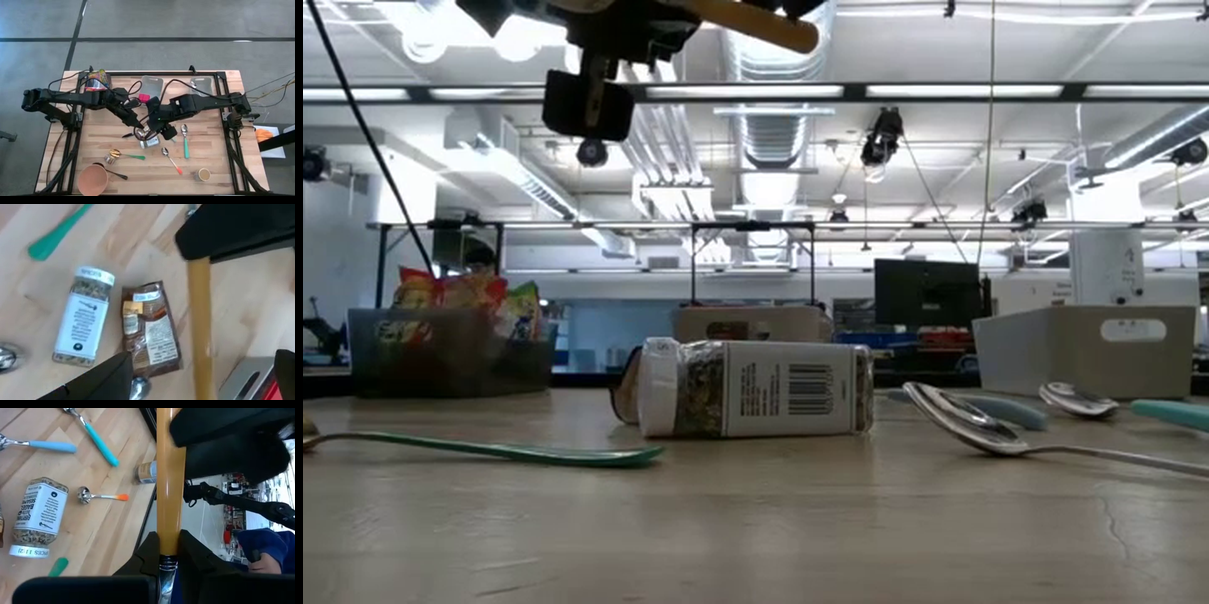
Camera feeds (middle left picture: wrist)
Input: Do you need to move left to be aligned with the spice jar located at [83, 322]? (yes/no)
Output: yes
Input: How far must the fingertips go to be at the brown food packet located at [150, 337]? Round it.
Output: roughly 9 in
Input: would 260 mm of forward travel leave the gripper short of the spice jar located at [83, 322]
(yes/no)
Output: no
